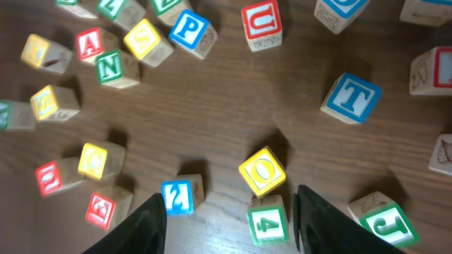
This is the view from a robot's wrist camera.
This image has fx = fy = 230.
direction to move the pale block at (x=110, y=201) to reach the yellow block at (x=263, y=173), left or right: right
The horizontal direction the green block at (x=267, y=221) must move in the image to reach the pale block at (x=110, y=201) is left.
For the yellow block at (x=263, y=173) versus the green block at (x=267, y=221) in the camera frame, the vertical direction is up.
